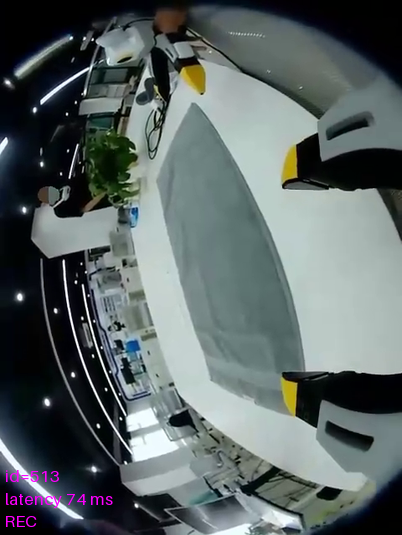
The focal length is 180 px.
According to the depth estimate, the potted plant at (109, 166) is 22.7 in from the camera.
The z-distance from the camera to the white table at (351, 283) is 5.5 in.
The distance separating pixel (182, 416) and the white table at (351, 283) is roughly 116.0 in.
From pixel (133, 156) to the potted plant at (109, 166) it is 4.3 in.
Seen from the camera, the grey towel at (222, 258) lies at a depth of 13.1 in.
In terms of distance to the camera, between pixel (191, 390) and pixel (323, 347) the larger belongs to pixel (191, 390).
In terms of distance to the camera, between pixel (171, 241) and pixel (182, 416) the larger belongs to pixel (182, 416).
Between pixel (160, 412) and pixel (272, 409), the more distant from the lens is pixel (160, 412).
